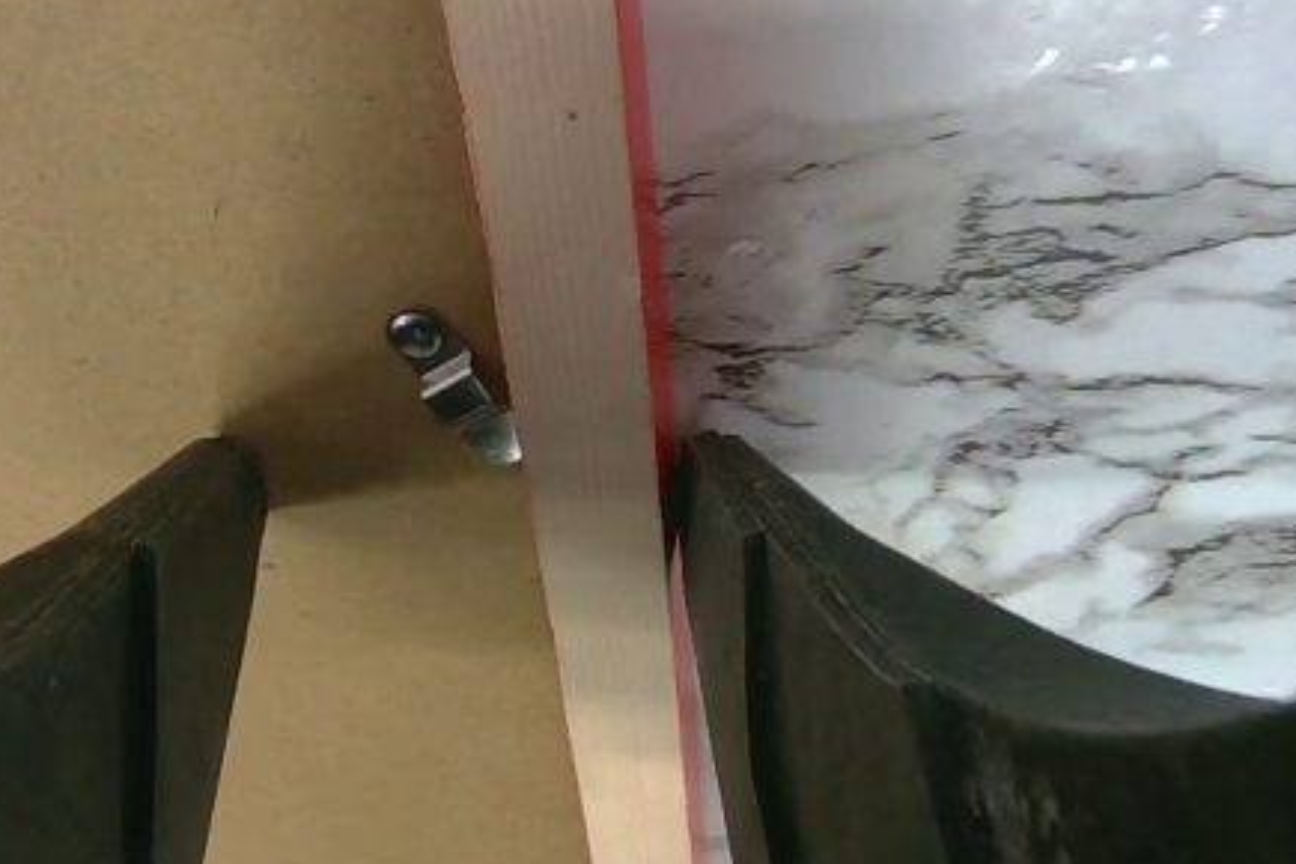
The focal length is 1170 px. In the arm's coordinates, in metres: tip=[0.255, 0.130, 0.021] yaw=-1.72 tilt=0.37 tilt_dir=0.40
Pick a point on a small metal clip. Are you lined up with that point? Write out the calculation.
Small metal clip: at (424, 335)
Where the gripper would land: (470, 453)
Gap right in the image ~ -0.006 m
Gap up in the image ~ 0.017 m
Image right, in the arm's axes = (cos(yaw), sin(yaw)) = (cos(-1.72), sin(-1.72)) = (-0.149, -0.989)
Image up, in the arm's axes = (-sin(yaw), cos(yaw)) = (0.989, -0.149)
Move = gap right * image right + gap up * image up = -0.006 * (-0.149, -0.989) + 0.017 * (0.989, -0.149) = (0.018, 0.003) m
Target = tip + move = (0.255, 0.130) + (0.018, 0.003) = (0.273, 0.133) m
Distance to move = sqrt(0.018**2 + 0.003**2) = 0.018 m
Lined up (within 0.02 m)? 0.018 < 0.02, so yes
